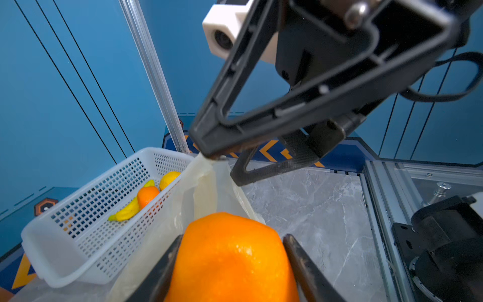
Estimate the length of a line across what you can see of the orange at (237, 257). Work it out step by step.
Actual size ~ 5.1 cm
Endpoints: (176, 257), (287, 257)
Size in pixels = 287 - 176 = 111 px
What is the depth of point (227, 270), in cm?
6.9
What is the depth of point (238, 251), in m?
0.073
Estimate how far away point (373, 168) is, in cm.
50.2
